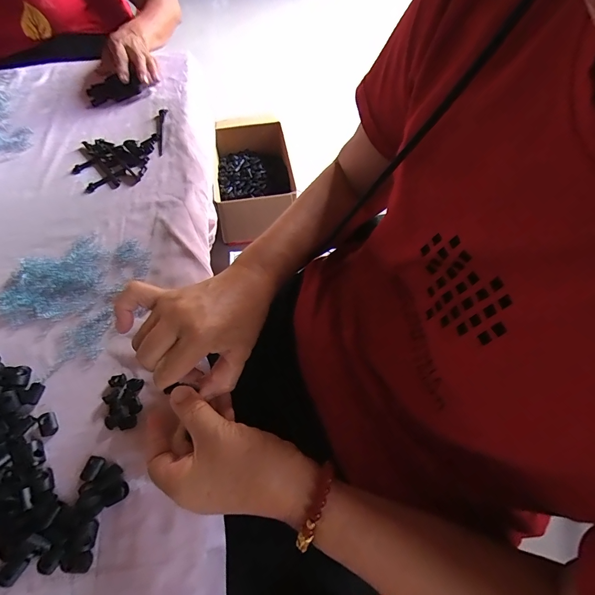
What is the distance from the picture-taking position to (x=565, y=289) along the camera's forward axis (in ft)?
0.527

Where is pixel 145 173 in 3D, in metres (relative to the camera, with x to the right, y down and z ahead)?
(-0.233, -0.189, 0.521)

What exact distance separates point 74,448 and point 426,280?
13.52 inches

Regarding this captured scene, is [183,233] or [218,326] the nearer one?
[218,326]

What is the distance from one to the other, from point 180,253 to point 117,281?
8.1 centimetres

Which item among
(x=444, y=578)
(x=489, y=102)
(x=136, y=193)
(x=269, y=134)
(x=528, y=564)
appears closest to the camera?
(x=489, y=102)

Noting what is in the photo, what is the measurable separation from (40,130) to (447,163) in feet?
2.201

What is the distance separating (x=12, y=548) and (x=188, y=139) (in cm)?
54.0

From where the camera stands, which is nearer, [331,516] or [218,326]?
[331,516]

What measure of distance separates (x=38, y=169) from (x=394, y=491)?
0.653 m

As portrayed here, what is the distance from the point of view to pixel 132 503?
0.938 feet

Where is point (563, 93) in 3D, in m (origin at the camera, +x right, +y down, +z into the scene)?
(0.122, -0.093, 0.155)

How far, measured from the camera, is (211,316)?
27.2 cm

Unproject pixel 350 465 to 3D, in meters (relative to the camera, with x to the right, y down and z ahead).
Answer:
(0.044, 0.141, 0.286)

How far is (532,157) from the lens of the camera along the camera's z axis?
6.77 inches

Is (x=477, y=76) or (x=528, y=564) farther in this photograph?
(x=528, y=564)

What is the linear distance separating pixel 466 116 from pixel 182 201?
1.232 feet

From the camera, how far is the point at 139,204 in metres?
0.483

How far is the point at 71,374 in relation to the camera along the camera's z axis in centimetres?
35.3

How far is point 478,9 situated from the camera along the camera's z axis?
19.9 centimetres

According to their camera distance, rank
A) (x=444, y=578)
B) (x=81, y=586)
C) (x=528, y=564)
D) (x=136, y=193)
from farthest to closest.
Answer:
(x=136, y=193), (x=81, y=586), (x=528, y=564), (x=444, y=578)

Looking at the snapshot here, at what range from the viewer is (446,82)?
8.76 inches

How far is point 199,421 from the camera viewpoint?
0.258 m
